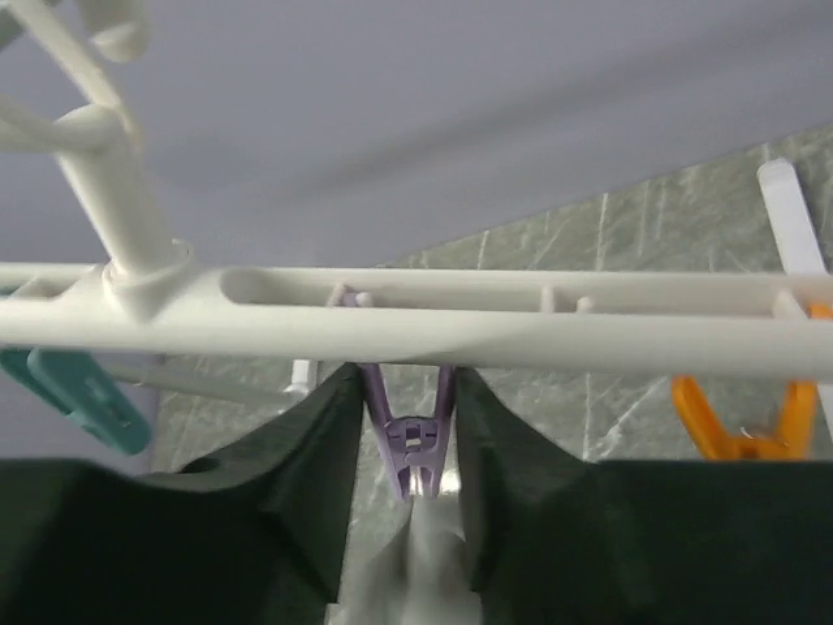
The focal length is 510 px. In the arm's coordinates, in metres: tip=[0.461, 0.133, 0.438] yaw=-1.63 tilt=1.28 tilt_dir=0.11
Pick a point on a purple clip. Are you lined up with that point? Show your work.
Purple clip: at (414, 436)
Where the gripper would land if it went straight down: (407, 373)
Offset right in the picture ≈ 0.005 m
Offset up in the picture ≈ -0.019 m
Picture right, in the arm's axes = (cos(yaw), sin(yaw)) = (cos(-1.63), sin(-1.63)) = (-0.059, -0.998)
Picture up, in the arm's axes = (-sin(yaw), cos(yaw)) = (0.998, -0.059)
Move = offset right × picture right + offset up × picture up = 0.005 × (-0.059, -0.998) + (-0.019) × (0.998, -0.059) = (-0.019, -0.004) m
Goal = tip + move = (0.461, 0.133) + (-0.019, -0.004) = (0.442, 0.129) m
Length of the move = √((-0.019)² + (-0.004)²) = 0.019 m
Lined up (within 0.02 m)? 0.019 < 0.02, so yes
